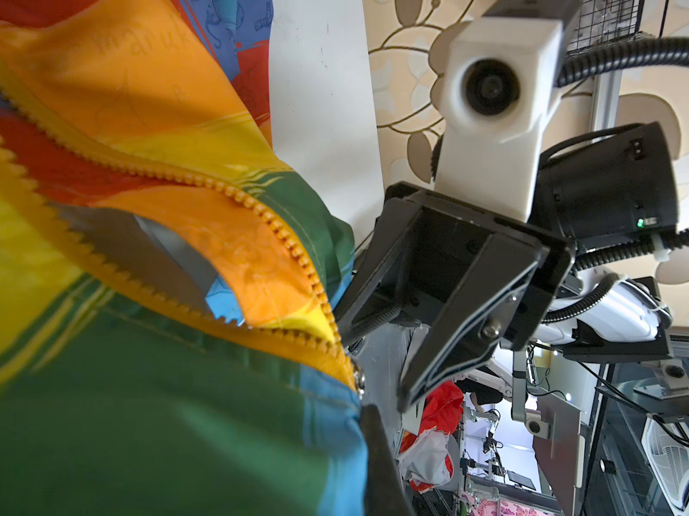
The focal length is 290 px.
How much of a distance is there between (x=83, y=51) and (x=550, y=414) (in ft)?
3.036

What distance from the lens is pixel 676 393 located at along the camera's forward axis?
21.72 inches

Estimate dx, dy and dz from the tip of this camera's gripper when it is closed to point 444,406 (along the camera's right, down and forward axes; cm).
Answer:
(39.9, 50.2, 103.5)

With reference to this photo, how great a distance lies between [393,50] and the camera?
1.980 ft

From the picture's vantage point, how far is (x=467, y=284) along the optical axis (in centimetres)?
11.8

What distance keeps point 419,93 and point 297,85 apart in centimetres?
36.4

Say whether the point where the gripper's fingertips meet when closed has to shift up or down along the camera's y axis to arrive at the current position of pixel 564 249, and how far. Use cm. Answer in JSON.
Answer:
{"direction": "up", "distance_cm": 5.5}

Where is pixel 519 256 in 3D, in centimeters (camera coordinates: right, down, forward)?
(7.6, -0.1, 12.1)

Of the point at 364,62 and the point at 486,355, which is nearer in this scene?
the point at 486,355

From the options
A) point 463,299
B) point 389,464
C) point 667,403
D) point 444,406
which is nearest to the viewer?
point 389,464

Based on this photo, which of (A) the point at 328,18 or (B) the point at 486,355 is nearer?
(B) the point at 486,355

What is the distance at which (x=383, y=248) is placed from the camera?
137 mm

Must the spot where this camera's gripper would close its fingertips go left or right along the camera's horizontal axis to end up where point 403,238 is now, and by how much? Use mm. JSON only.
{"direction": "right", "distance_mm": 26}

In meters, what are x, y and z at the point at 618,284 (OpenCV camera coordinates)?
(0.313, 0.028, 0.312)

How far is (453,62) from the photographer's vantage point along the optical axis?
0.385ft

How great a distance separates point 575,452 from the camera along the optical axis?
0.515 m

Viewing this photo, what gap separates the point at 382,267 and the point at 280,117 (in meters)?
0.265

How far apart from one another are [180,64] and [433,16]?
1.951 ft

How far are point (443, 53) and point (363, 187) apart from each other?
0.308 meters

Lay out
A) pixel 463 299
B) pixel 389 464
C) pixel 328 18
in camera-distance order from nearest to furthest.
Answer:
pixel 389 464
pixel 463 299
pixel 328 18

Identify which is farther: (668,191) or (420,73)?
(420,73)

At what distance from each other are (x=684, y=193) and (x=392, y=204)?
2.253 feet

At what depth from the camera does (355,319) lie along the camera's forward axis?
13.6 centimetres

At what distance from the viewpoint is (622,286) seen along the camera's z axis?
1.046 ft

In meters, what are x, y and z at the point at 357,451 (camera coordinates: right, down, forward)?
(0.003, 0.045, 0.071)

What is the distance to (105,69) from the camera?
133 mm

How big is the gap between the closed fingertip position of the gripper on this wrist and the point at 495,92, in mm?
129
